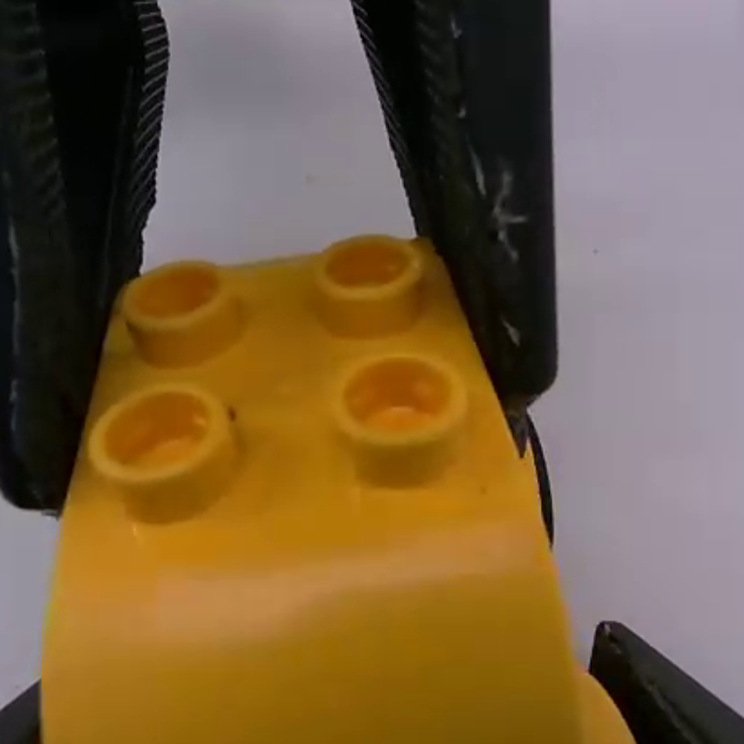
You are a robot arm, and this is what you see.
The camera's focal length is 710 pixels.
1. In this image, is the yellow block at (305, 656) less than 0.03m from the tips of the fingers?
Nope
